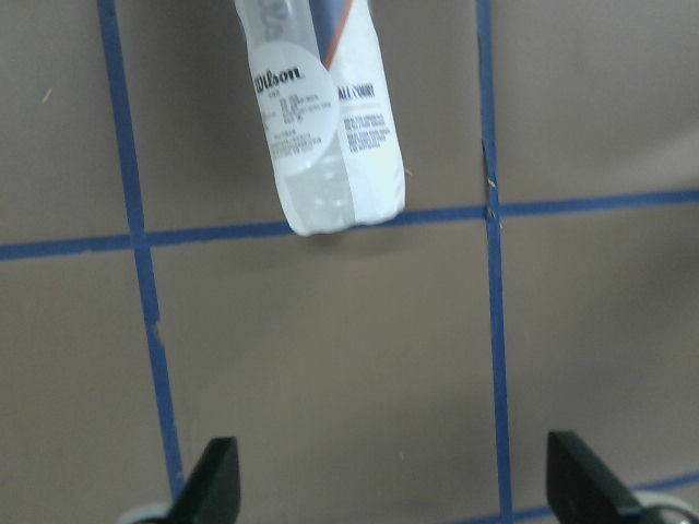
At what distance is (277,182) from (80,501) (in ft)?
0.930

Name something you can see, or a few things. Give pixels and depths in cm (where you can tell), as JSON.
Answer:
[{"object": "brown gridded table", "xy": [328, 360], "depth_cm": 40.4}, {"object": "slim clear plastic Wilson tube", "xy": [323, 142]}]

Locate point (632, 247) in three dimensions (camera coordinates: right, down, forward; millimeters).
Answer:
(247, -15, 444)

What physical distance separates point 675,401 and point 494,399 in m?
0.184

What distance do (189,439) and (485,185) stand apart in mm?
308

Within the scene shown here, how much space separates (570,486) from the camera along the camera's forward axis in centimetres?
13.0

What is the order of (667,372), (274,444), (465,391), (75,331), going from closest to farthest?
(75,331) < (274,444) < (465,391) < (667,372)

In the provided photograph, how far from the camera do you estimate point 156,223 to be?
367 mm

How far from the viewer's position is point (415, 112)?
395mm

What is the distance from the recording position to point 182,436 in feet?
1.274

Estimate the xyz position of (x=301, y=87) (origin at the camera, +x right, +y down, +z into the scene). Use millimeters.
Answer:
(-29, -106, 304)

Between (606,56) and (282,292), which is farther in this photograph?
(606,56)

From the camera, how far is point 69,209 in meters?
0.355

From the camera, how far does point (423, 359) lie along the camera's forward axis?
0.419 m

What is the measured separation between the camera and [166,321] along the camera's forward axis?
37.6 cm

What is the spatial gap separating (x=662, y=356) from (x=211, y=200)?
16.51 inches

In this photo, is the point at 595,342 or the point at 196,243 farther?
the point at 595,342

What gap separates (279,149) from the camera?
322mm
